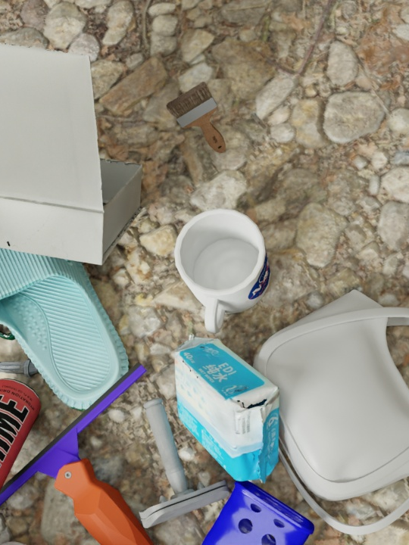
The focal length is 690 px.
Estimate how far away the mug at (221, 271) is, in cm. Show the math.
Opposite edges: (201, 212), (248, 309)
True size ≈ 11.3 cm
Apparent size = √((248 − 201)² + (309 − 212)²) = 108 px
Distance from the camera = focal length × true size / apparent size = 690 × 11.3 / 108 = 72.2 cm
